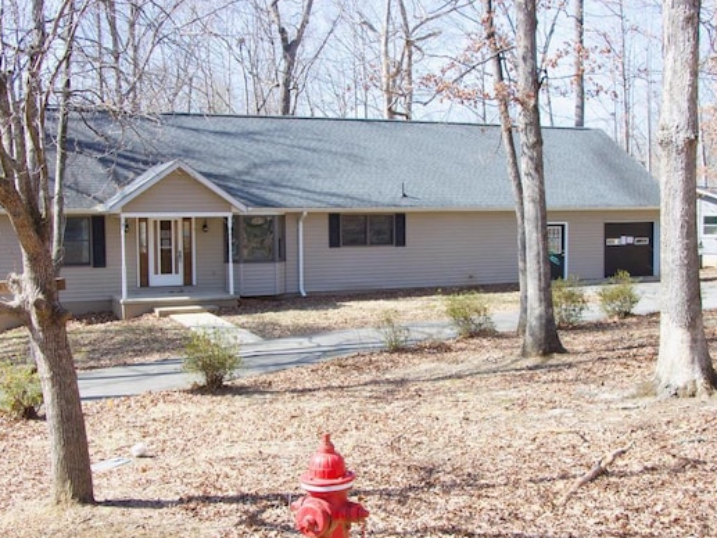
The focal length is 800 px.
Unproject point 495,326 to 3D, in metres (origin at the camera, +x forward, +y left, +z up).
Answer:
(15.24, -2.62, -1.10)

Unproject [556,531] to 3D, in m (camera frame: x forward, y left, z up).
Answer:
(4.71, -1.17, -1.55)

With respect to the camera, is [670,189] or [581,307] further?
[581,307]

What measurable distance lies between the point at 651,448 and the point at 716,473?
0.69m

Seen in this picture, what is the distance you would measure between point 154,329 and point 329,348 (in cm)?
461

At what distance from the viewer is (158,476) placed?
6.53 m

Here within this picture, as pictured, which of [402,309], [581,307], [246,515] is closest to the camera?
[246,515]

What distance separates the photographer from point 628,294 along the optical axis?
1549cm

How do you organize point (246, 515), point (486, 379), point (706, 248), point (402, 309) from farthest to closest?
point (706, 248) > point (402, 309) > point (486, 379) > point (246, 515)

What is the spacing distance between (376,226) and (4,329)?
32.1 feet

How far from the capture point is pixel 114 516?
5381mm

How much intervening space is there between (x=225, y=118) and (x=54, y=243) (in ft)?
47.6

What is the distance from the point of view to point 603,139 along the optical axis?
28.4 meters

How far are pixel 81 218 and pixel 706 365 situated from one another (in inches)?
605

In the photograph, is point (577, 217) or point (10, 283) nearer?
point (10, 283)

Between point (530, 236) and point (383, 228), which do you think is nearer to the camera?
point (530, 236)

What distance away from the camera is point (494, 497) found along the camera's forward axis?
211 inches

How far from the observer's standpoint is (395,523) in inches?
197

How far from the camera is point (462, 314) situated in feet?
44.0

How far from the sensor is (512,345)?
1253cm

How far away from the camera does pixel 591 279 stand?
80.7 ft

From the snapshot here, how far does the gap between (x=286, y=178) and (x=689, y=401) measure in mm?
15924

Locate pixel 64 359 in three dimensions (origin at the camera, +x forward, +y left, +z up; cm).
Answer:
(552, 203, -63)
